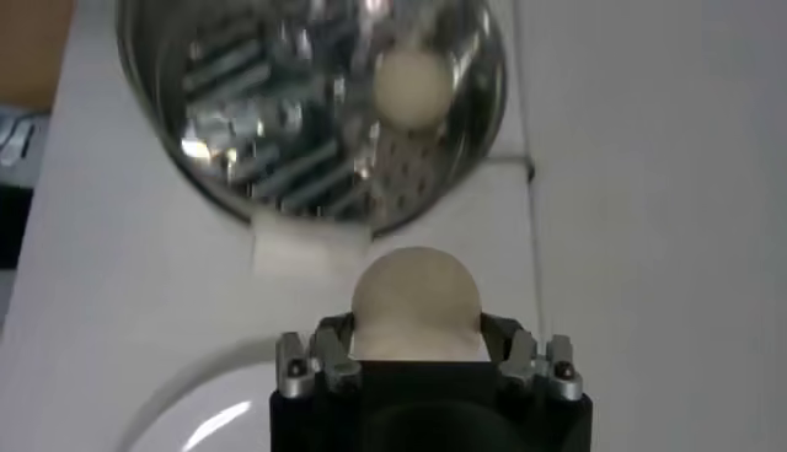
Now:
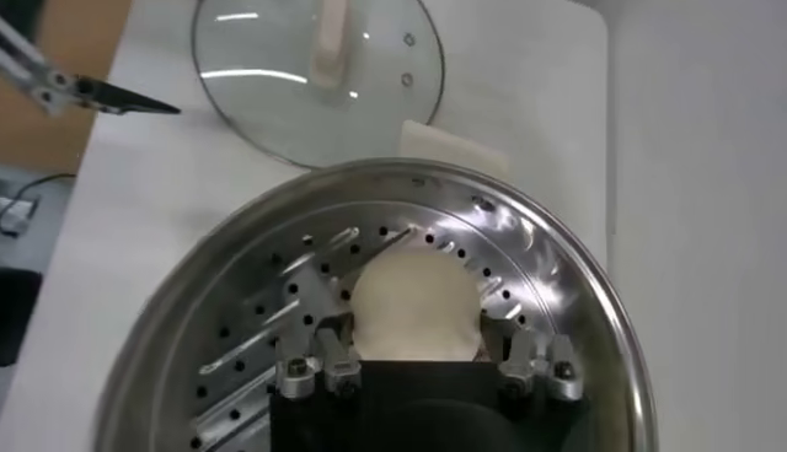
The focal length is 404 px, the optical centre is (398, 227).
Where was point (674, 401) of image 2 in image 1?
[561, 175]
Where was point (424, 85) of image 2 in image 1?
out of view
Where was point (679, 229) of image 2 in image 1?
[555, 57]
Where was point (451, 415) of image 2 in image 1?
on the gripper
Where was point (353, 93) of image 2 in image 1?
out of view
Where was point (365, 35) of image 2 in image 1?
out of view
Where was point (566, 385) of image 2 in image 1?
on the gripper
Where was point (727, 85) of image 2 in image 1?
out of view
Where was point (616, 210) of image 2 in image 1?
[518, 68]
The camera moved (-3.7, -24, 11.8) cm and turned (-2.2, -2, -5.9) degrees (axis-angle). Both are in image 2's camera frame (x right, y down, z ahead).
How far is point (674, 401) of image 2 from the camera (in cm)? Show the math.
Same point in image 1: (561, 175)
Lens distortion: small
With the camera's turn undone = (561, 175) rotated by (2.2, 2, 5.9) degrees = (584, 176)
Disparity in y = 176 - 401 = -225 px
Pixels from centre = 176 - 227 = -51 px
Depth = (focal length * move down - pixels from centre * move ahead) / disparity = (404 * (-24) - (-51) * 11.8) / (-225) = (-9696 - (-601.8)) / (-225) = -9094.2 / (-225) = 40.4 cm
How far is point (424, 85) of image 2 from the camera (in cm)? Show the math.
Same point in image 1: out of view, so can't triangulate
Depth by eye: about 47.5 cm
